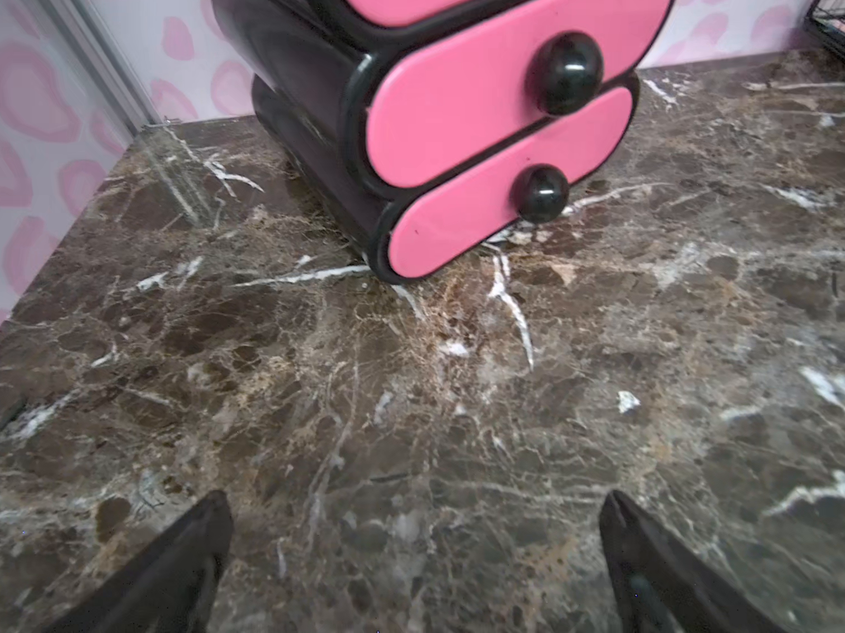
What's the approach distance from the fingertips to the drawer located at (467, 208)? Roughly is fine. 14 cm
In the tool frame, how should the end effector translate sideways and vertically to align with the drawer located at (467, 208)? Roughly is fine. right: 3 cm and up: 4 cm
